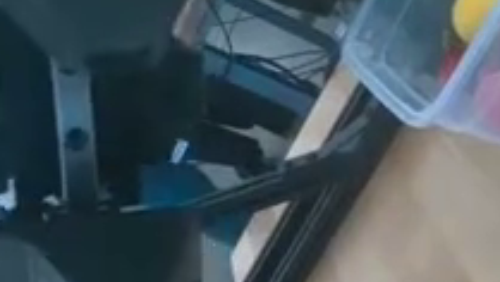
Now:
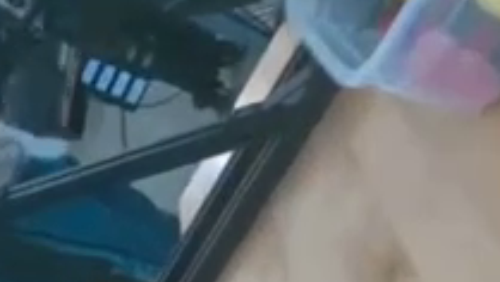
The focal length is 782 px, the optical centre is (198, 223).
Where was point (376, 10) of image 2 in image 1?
[433, 55]
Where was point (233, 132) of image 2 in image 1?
[289, 182]
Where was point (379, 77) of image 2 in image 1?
[445, 117]
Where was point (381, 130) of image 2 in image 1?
[445, 172]
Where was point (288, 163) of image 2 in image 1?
[345, 212]
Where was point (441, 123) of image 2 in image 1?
out of view
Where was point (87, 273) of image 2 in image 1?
out of view
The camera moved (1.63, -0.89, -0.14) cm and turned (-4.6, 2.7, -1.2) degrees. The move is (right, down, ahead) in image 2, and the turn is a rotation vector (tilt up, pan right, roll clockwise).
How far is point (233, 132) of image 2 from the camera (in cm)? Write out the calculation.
In image 1: (289, 182)
Lens distortion: small
Without the rotation = (289, 182) rotated by (4.6, -2.7, 1.2) degrees = (254, 120)
Parallax in x = 254 - 233 = 21 px
Pixels from centre = 254 - 198 = 56 px
Depth = (focal length * move right - pixels from centre * move ahead) / parallax = (782 * 1.63 - 56 * (-0.14)) / 21 = (1274.66 - (-7.84)) / 21 = 1282.5 / 21 = 61.1 cm
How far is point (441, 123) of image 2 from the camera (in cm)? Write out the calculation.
In image 1: out of view, so can't triangulate
Depth by eye: about 45.8 cm
